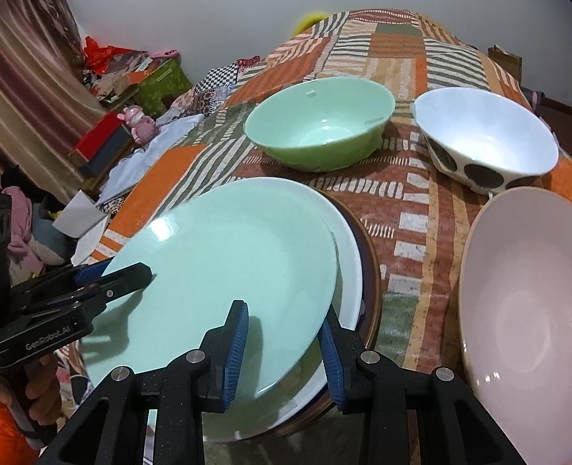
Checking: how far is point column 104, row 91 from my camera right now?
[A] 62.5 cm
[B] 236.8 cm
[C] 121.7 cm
[C] 121.7 cm
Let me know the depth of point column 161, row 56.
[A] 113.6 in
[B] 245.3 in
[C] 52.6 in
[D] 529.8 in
[C] 52.6 in
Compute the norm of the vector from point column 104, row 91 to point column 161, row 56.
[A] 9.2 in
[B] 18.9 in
[B] 18.9 in
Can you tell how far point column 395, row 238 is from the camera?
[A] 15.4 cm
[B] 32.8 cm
[A] 15.4 cm
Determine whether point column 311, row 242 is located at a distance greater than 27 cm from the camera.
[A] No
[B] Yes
[A] No
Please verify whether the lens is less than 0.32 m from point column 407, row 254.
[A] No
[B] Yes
[B] Yes
